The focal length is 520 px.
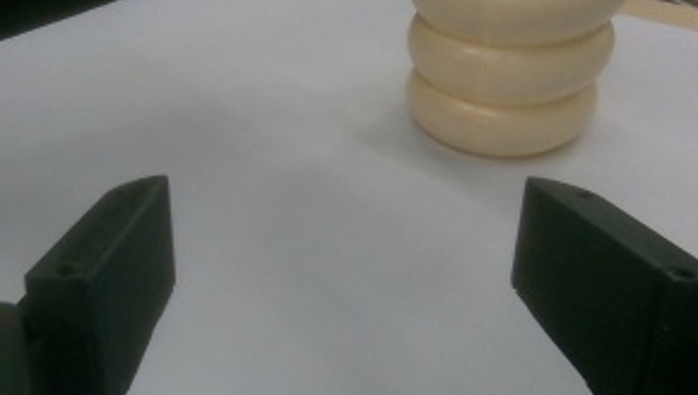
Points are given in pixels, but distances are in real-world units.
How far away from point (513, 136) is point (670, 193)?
7.6cm

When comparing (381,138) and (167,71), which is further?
(167,71)

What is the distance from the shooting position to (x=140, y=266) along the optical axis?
0.081 metres

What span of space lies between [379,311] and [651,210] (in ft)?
0.453

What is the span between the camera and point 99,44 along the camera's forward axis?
0.423 meters

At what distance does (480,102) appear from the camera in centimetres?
26.6

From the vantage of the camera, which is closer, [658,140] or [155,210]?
[155,210]

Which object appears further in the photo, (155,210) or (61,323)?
(155,210)

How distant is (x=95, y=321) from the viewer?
0.065 m

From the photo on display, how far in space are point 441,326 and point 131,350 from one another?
0.154 meters

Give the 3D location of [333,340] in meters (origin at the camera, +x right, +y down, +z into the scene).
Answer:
(-0.007, 0.056, 0.208)

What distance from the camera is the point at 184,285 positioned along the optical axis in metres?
0.230

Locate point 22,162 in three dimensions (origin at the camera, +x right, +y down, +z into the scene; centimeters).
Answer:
(-20.2, -2.1, 30.3)

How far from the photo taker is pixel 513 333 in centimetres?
20.9

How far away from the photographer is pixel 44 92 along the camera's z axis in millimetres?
366

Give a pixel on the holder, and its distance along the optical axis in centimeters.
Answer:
(509, 34), 23.5 centimeters

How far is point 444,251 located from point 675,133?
0.516 ft

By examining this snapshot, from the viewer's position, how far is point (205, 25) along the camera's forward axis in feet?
1.445
